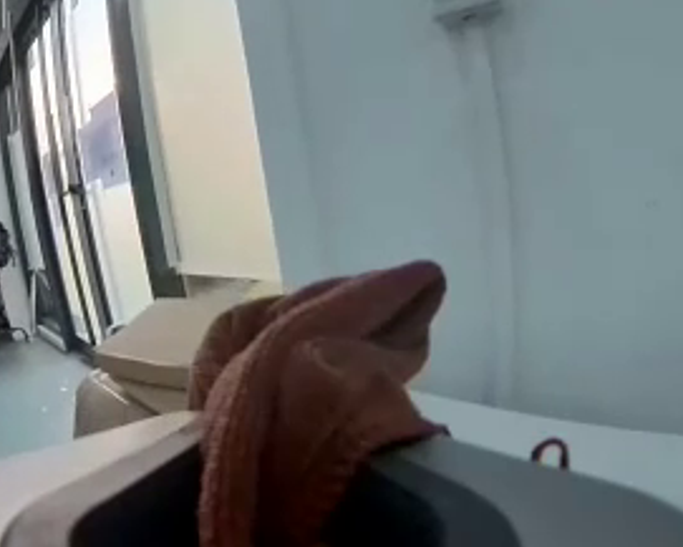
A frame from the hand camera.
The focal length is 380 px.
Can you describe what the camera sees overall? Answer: A crumpled reddish-brown cloth is held up close to the camera, over a grey and black part at the bottom edge. Behind it are a white surface and a plain pale wall, with a cardboard box to the left. Farther left, tall dark-framed glass panels let in daylight.
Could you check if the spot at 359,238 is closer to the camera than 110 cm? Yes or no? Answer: Yes.
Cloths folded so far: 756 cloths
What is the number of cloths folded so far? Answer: 756 cloths
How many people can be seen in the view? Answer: None
